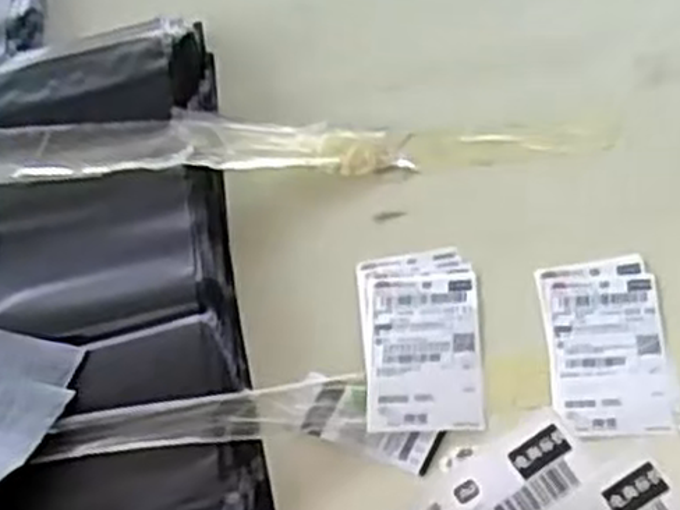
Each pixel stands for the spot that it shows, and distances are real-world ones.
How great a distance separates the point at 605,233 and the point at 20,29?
1.754 feet

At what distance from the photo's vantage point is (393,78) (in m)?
0.86

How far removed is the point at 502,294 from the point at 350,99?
0.759 ft

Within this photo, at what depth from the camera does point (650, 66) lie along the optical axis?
84.0cm

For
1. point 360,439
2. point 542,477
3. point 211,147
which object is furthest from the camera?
point 211,147

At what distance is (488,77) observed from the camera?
0.86 meters

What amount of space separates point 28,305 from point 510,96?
0.41 metres

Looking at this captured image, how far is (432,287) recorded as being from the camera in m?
0.72

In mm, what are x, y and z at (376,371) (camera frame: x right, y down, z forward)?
(25, 78, 677)

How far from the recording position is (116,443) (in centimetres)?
65.2

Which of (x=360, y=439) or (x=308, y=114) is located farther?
(x=308, y=114)

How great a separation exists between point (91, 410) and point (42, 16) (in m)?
0.42

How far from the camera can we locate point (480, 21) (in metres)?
0.91

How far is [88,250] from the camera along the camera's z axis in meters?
0.76

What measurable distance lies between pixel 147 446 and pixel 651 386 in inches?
12.82

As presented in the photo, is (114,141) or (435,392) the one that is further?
(114,141)

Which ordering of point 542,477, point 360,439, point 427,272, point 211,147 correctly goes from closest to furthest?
point 542,477, point 360,439, point 427,272, point 211,147

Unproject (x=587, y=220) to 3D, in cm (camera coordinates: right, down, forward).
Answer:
(18.0, -2.5, 73.4)

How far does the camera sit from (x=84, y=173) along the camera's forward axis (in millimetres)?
805

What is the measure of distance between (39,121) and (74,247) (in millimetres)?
120

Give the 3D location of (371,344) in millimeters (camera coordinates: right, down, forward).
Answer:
(22, 62, 695)

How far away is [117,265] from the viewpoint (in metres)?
0.75

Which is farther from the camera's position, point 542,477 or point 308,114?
point 308,114
